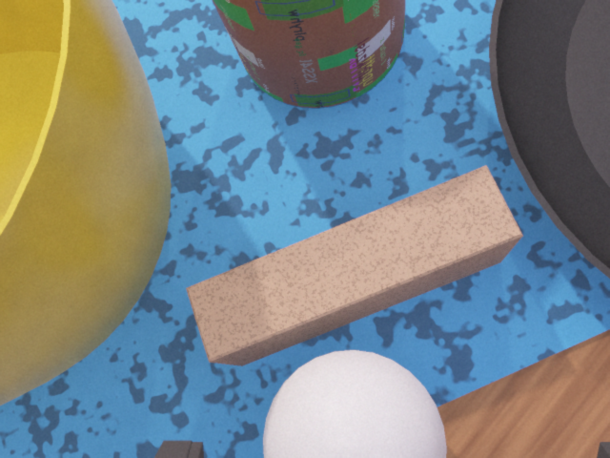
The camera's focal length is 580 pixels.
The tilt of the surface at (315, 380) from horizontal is 50 deg.
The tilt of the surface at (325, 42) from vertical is 0 deg.
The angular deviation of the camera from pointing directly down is 18 deg.
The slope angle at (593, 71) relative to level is 0 deg.
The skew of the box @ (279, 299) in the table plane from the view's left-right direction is 21 deg.
